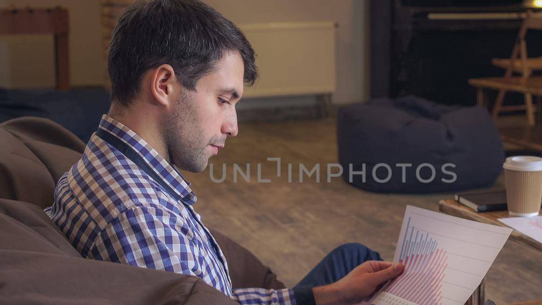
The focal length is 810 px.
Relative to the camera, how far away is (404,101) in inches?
178

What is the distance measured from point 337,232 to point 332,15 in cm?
345

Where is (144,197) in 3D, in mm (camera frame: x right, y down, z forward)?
(-181, 64, 1183)

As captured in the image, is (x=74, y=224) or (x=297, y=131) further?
(x=297, y=131)

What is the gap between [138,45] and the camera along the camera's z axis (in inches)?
48.6

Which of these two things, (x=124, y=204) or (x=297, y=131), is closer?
(x=124, y=204)

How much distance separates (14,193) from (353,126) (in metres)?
2.79

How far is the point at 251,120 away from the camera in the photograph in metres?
6.46

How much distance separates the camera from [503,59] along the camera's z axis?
249 inches

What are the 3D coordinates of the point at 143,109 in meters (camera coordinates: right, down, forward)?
(-0.19, -0.06, 1.26)

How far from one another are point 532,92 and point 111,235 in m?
3.69

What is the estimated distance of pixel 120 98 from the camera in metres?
1.28

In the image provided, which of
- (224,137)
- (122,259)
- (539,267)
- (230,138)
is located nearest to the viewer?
(122,259)

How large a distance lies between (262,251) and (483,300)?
117 centimetres

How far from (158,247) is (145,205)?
0.23ft

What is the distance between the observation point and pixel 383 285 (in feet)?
5.03

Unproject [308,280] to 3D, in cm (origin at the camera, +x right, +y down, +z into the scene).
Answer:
(8, 27, 174)

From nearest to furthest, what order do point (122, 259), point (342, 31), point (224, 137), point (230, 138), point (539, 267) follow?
point (122, 259), point (224, 137), point (539, 267), point (230, 138), point (342, 31)

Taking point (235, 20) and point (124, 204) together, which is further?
point (235, 20)

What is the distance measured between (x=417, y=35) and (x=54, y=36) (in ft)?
9.24

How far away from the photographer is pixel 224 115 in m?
1.29

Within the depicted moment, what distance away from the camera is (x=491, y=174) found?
4.03m

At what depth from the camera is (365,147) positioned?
4067mm
